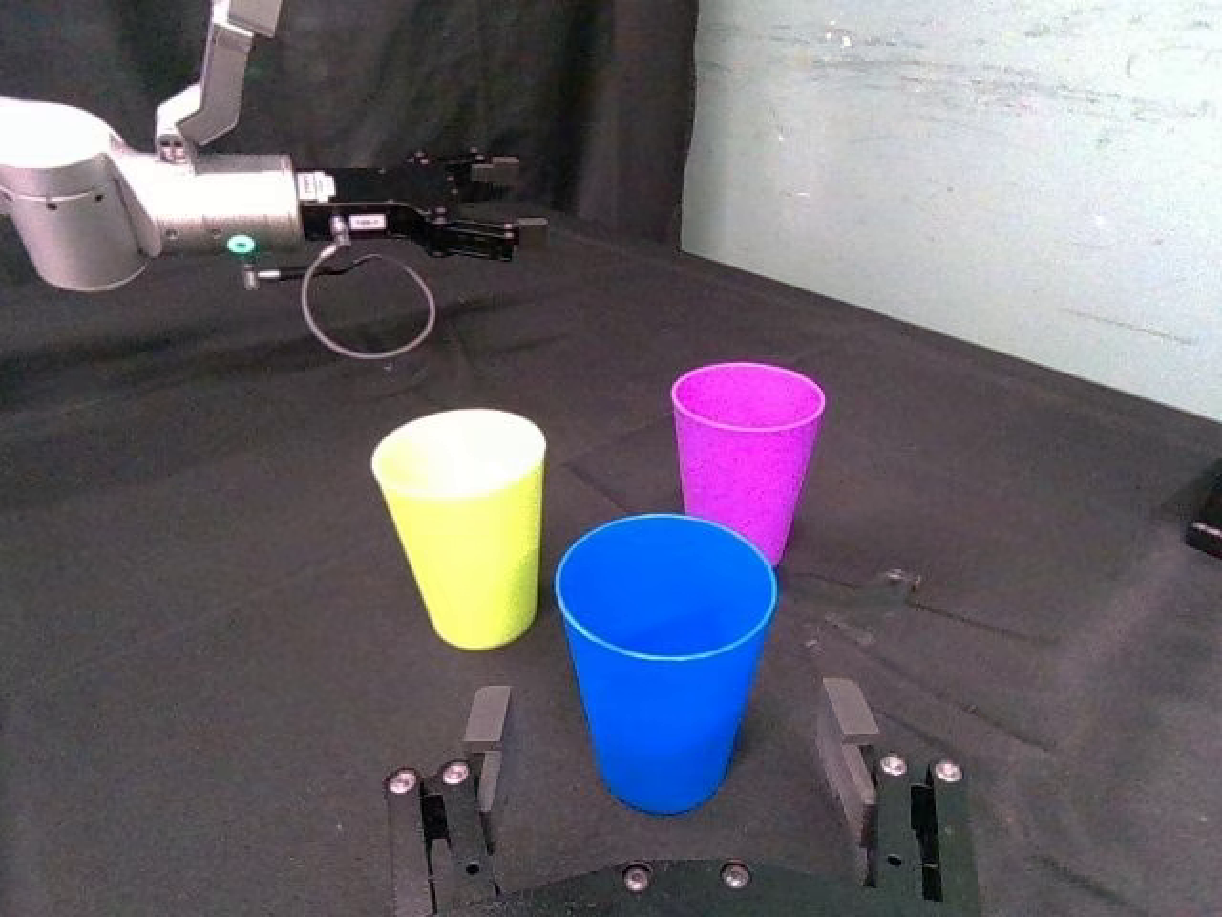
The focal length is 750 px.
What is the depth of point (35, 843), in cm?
23.8
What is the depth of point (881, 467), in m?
0.42
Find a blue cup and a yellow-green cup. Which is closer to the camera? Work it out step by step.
Blue cup: at (665, 660), depth ≈ 18.8 cm
Yellow-green cup: at (461, 526), depth ≈ 26.1 cm
Depths: 18.8 < 26.1
Answer: blue cup
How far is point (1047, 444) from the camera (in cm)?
43.5
